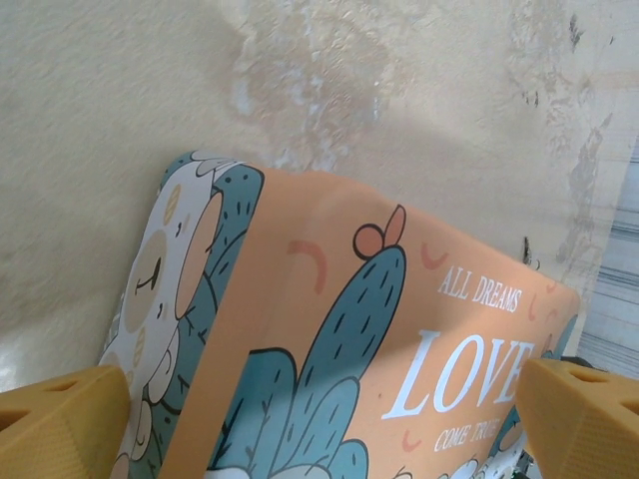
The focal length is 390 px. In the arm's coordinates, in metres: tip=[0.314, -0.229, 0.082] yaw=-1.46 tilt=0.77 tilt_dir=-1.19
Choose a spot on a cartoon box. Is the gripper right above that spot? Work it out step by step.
Cartoon box: at (312, 329)
Where the gripper would land: (318, 379)
Offset right in the image ~ -0.013 m
Offset up in the image ~ 0.024 m
Image right, in the arm's axes = (cos(yaw), sin(yaw)) = (cos(-1.46), sin(-1.46)) = (0.111, -0.994)
Image up, in the arm's axes = (-sin(yaw), cos(yaw)) = (0.994, 0.111)
Move = offset right * image right + offset up * image up = -0.013 * (0.111, -0.994) + 0.024 * (0.994, 0.111) = (0.022, 0.016) m
New position = tip + move = (0.314, -0.229) + (0.022, 0.016) = (0.336, -0.213) m
Distance to move = sqrt(0.022**2 + 0.016**2) = 0.027 m
Lined up (within 0.02 m)? 0.027 >= 0.02, so no
